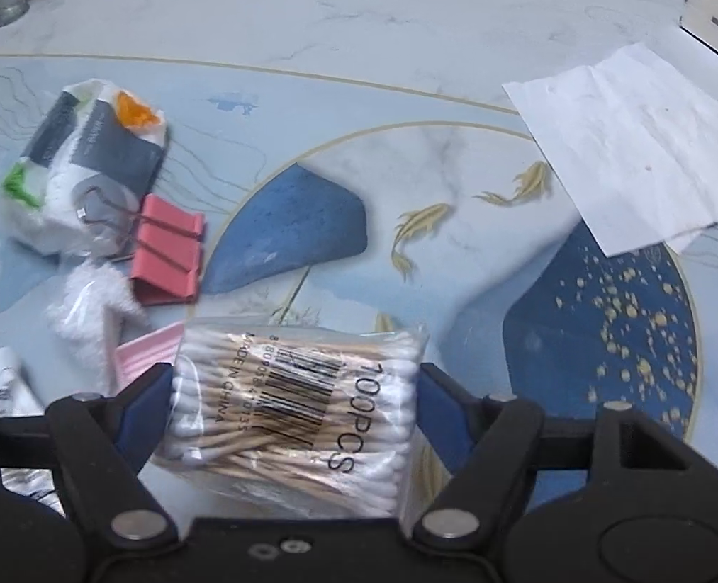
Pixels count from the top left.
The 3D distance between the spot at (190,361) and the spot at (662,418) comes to 198 mm.
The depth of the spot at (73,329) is 208 mm.
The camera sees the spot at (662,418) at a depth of 204 mm.
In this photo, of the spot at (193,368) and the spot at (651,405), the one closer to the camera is the spot at (193,368).
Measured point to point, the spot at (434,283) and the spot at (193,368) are 139 mm apart.
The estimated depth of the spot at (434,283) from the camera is 245 mm.
